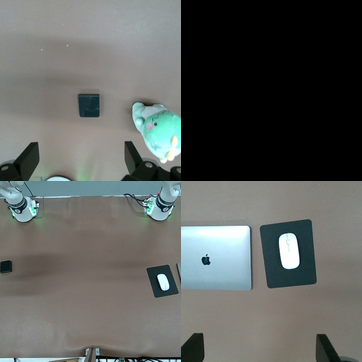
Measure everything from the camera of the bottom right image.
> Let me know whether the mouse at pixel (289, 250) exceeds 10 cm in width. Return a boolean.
False
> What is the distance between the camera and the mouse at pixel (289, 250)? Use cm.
59.7 cm.
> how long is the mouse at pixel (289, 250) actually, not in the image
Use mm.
112 mm.
